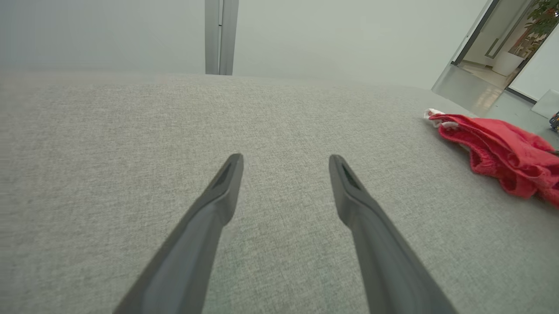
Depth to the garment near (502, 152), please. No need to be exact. Estimated at 9 in.
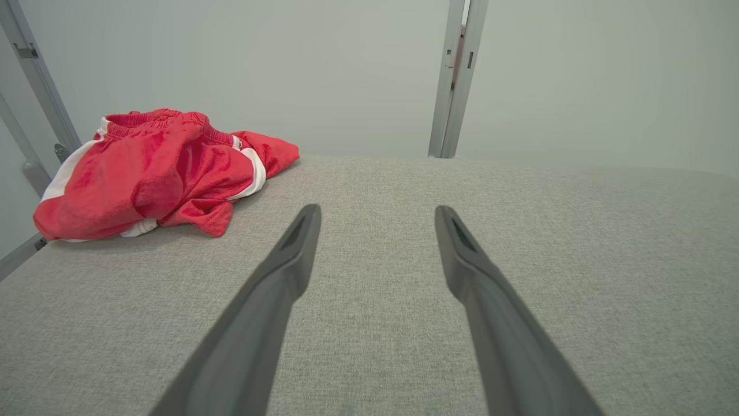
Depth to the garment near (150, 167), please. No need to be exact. Estimated at 10 in.
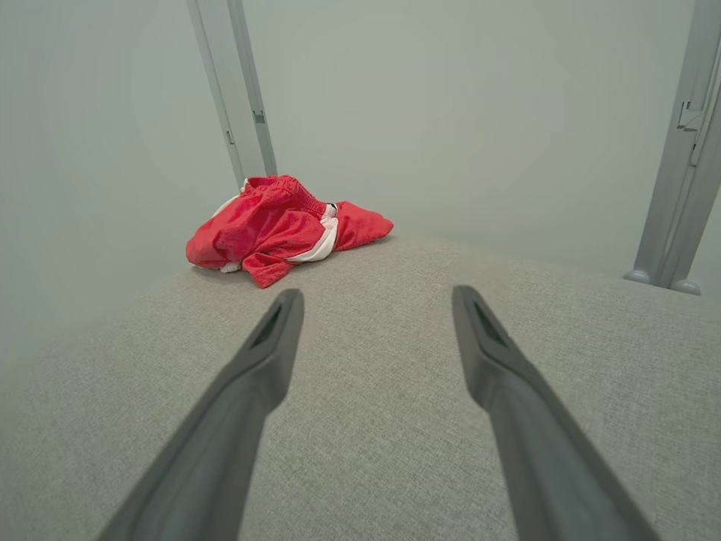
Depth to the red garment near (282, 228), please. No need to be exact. Estimated at 18 in.
